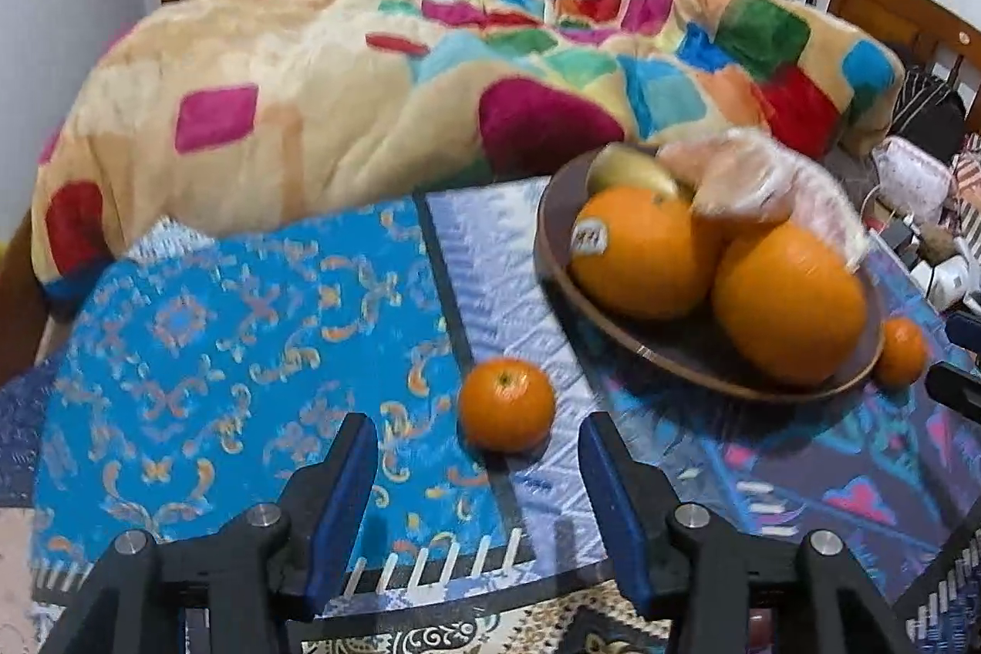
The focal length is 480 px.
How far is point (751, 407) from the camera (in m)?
0.172
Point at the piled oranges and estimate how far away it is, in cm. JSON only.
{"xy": [641, 254], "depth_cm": 16.5}
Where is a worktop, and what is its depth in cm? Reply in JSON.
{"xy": [232, 332], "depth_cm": 19.4}
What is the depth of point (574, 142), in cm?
42.1
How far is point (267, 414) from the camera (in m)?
0.168
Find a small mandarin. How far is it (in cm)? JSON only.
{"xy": [507, 405], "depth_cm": 15.0}
